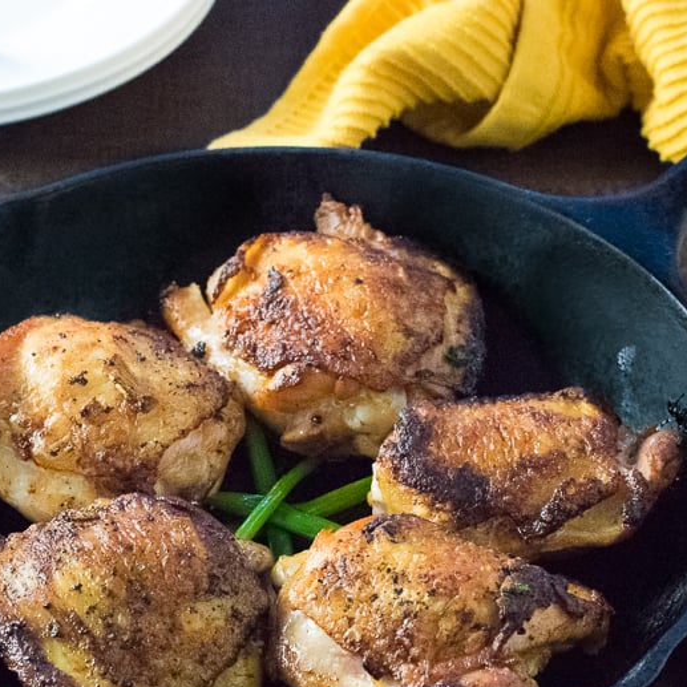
distance from camera to the seared chicken piece at pixel (122, 615)?
approximately 57.1 centimetres
What's the camera's distance to the green bean at pixel (277, 517)?
approximately 64.2 centimetres
I'd like to know the distance between the green bean at pixel (277, 517) and the seared chicken piece at pixel (122, 615).
approximately 9.1 centimetres
Looking at this photo, what's the depth of the spot at pixel (267, 487)?
approximately 65.2 centimetres
Quick one: the spot at pixel (401, 213) or the spot at pixel (88, 390), which is farther out from the camera?
the spot at pixel (401, 213)
